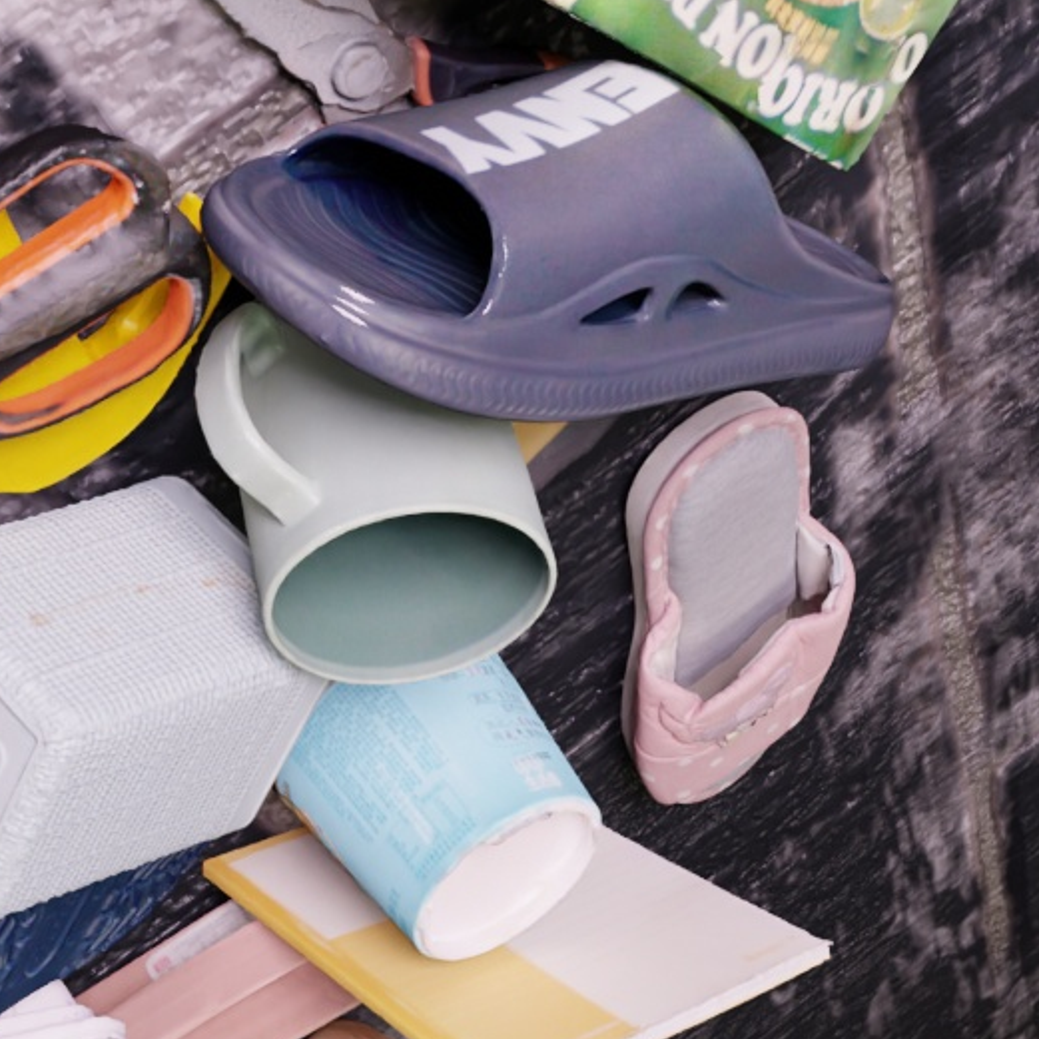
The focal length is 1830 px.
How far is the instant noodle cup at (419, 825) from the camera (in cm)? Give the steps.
Opposite edges: (335, 684), (513, 939)
Actual span ≈ 11.3 cm
Span in the image = √((513 - 335)² + (939 - 684)²) = 311 px
Depth = focal length · actual span / span in the image = 1830 · 11.3 / 311 = 66.5 cm
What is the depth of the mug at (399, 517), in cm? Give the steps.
Opposite edges: (259, 303), (378, 683)
Actual span ≈ 11.5 cm
Span in the image = √((378 - 259)² + (683 - 303)²) = 398 px
Depth = focal length · actual span / span in the image = 1830 · 11.5 / 398 = 52.9 cm
